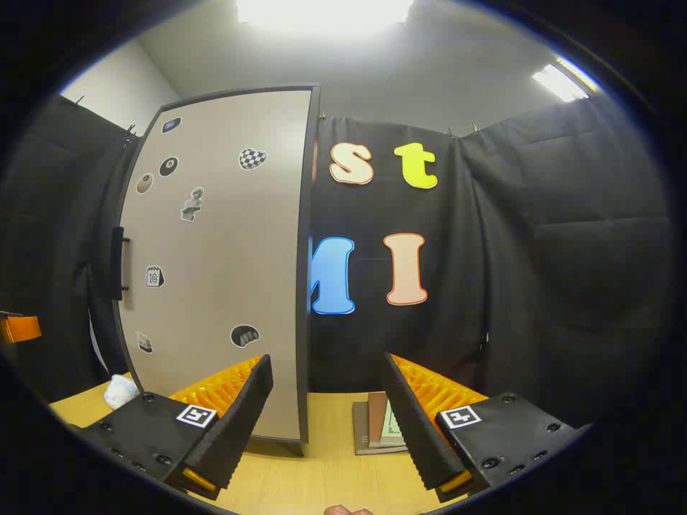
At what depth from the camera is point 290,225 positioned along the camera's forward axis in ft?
1.027

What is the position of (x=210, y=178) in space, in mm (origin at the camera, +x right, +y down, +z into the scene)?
(-211, -147, 304)

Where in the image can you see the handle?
(117, 260)

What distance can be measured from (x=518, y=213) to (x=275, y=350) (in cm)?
88.9

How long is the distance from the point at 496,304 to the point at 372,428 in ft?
1.993

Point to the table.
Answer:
(313, 480)

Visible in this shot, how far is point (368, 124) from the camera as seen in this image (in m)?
1.103

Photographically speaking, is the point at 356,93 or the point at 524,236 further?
the point at 356,93

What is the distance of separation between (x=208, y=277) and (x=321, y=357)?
2.479ft

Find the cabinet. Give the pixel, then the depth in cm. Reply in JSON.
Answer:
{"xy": [220, 272], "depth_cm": 30.0}

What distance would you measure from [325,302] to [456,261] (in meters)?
0.565

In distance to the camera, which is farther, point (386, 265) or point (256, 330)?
point (386, 265)

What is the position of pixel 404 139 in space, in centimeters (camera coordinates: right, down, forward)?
(35.4, -75.3, 109.8)

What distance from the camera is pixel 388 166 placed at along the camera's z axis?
1.072 meters

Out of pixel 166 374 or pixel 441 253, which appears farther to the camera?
pixel 441 253

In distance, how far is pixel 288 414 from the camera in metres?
0.302

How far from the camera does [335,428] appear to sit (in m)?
0.451

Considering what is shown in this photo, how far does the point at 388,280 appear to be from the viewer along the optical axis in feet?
3.216

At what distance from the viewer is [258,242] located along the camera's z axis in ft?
1.011

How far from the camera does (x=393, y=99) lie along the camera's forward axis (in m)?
1.106
